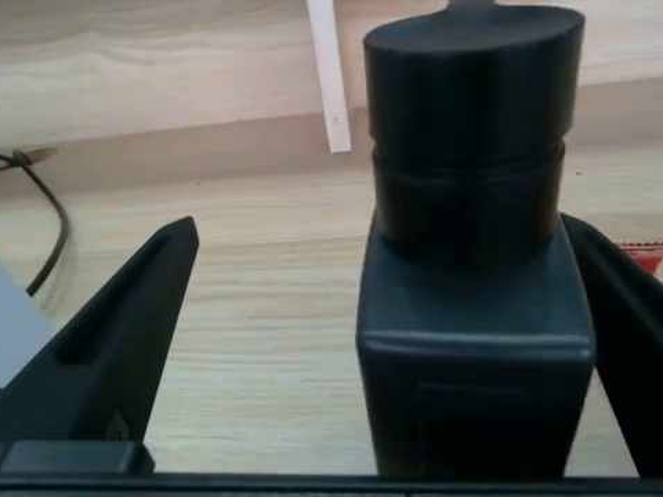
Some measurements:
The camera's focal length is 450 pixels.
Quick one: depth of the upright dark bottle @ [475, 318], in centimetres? 6.5 cm, roughly.
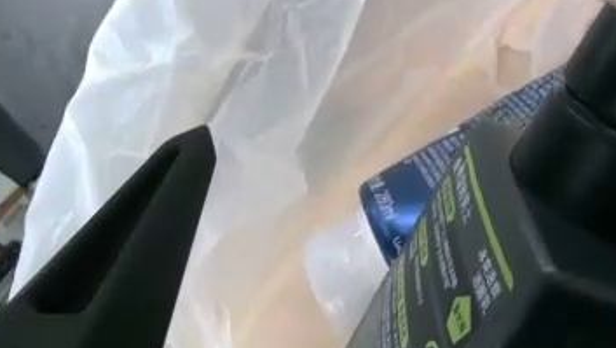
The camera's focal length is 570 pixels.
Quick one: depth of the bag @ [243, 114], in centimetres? 23.1 cm, roughly.
